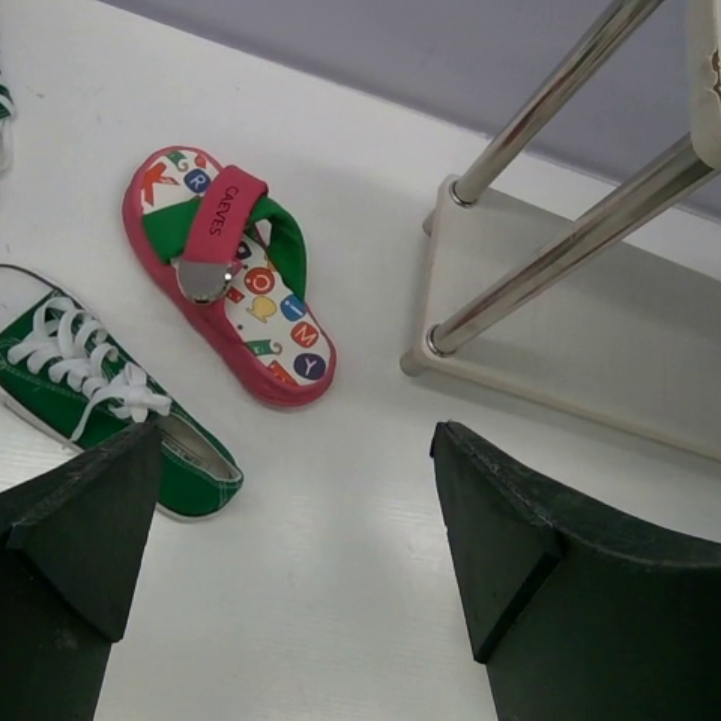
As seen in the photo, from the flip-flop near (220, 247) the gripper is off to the right.
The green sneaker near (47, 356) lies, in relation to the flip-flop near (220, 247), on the left side of it in the image.
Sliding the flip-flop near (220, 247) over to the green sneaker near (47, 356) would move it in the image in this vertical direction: down.
